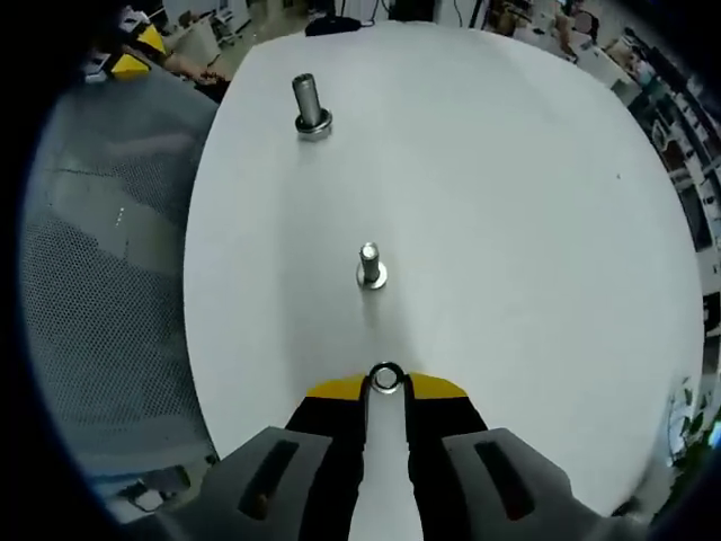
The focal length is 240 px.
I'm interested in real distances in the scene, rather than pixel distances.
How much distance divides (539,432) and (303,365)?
0.218 metres

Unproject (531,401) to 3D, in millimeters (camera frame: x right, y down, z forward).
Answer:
(132, 114, 150)

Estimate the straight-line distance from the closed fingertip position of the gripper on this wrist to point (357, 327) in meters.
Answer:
0.048

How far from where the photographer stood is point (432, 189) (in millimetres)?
192

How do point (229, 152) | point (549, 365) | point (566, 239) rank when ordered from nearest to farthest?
point (549, 365) → point (566, 239) → point (229, 152)

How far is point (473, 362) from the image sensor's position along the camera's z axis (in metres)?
0.160

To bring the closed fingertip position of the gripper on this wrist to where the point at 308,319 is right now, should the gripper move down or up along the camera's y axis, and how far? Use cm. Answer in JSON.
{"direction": "up", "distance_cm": 1.9}

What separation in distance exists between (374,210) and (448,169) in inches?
3.22

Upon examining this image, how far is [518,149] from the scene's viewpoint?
8.28 inches

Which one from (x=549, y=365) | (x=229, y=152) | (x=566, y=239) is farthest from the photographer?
(x=229, y=152)

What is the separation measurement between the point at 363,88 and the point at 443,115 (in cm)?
10.4

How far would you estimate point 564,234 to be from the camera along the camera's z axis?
0.186 metres

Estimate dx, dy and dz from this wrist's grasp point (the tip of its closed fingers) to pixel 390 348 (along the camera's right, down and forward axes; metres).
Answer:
(-0.003, 0.001, 0.035)

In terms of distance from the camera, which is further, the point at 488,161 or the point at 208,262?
the point at 488,161

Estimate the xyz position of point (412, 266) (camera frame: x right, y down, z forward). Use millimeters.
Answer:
(26, -2, 176)

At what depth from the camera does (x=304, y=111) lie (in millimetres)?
174

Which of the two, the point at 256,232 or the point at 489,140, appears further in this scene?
the point at 489,140

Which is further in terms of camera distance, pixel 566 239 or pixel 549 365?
pixel 566 239

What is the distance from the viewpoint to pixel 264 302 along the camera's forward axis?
0.552 feet

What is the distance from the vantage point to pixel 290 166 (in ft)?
0.649

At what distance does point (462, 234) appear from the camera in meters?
0.183

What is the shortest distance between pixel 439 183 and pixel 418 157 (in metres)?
0.033

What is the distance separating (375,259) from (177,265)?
8.69 inches

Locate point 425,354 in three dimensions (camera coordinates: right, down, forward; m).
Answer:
(0.034, 0.061, 0.162)

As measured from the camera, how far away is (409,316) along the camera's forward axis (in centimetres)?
16.8

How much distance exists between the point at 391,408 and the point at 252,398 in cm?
10.9

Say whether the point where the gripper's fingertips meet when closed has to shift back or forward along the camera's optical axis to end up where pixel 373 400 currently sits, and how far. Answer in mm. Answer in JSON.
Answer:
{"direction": "forward", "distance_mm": 25}
